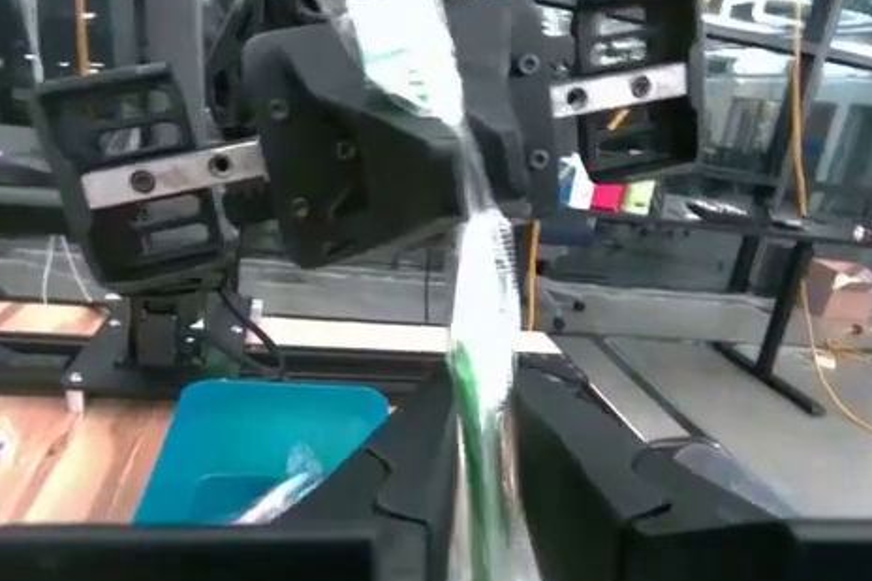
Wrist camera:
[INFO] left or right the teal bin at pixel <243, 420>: Left
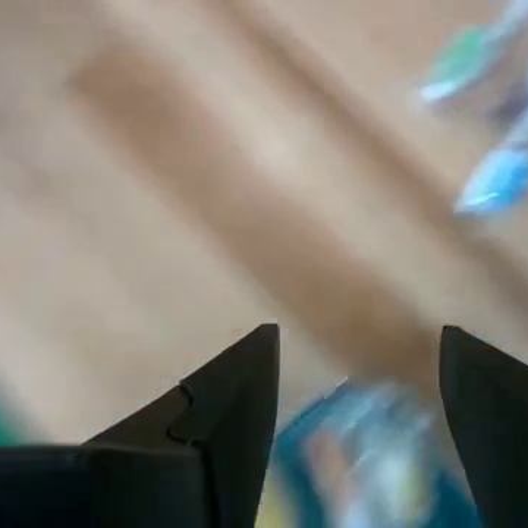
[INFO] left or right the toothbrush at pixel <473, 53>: Right
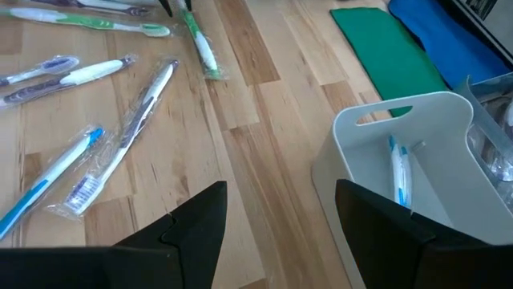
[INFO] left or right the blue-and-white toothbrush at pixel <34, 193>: Left
